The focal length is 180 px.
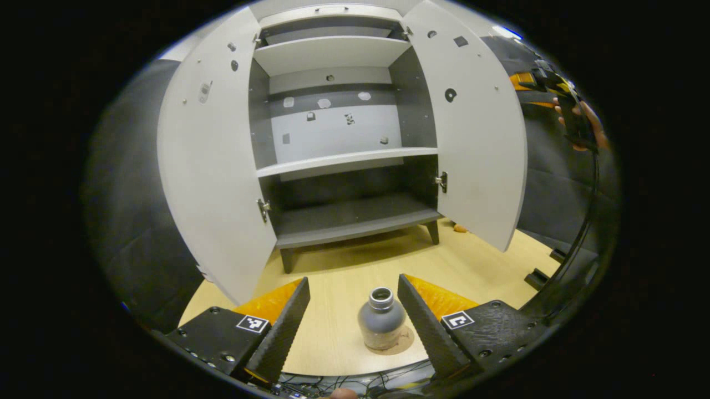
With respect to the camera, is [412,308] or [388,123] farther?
[388,123]

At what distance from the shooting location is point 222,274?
0.157 m

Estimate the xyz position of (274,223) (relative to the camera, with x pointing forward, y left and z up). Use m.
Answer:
(0.426, 0.208, -0.060)

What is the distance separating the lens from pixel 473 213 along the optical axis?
1.023 feet

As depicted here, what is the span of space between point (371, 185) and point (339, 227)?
270 mm

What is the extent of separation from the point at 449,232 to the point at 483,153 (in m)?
0.364

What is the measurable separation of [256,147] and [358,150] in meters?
0.365

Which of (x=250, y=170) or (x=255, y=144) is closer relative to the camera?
(x=250, y=170)

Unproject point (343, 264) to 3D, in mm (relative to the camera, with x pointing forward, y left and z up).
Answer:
(464, 29, -192)

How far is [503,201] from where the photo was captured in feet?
0.742

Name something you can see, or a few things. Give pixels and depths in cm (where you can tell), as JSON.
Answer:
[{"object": "coaster", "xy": [400, 344]}, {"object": "bottle", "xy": [380, 327], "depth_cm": 15.0}, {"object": "table", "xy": [344, 277], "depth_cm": 41.3}]

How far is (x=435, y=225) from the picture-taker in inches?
18.41

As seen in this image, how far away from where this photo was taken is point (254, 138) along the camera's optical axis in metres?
0.370

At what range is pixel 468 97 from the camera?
0.231 m

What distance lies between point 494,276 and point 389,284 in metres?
0.276

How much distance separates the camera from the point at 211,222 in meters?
0.164

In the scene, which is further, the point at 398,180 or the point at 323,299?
the point at 398,180

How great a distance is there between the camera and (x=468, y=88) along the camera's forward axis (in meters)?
0.216
